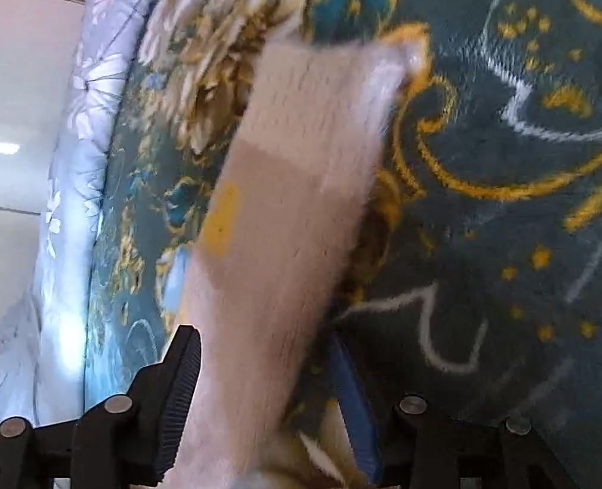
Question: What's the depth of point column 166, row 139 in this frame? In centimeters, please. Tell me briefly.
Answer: Around 28.2 centimeters.

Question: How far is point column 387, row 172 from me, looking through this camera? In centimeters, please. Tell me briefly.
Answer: Looks like 11.7 centimeters.

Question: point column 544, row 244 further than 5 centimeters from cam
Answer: Yes.

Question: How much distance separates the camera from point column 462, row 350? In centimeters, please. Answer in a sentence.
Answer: I'd say 9.2 centimeters.

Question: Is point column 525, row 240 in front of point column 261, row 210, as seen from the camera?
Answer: Yes.

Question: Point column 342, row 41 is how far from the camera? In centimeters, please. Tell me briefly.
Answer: 13.6 centimeters.

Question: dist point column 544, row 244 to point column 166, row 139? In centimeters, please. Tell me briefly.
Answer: Just about 28.1 centimeters.

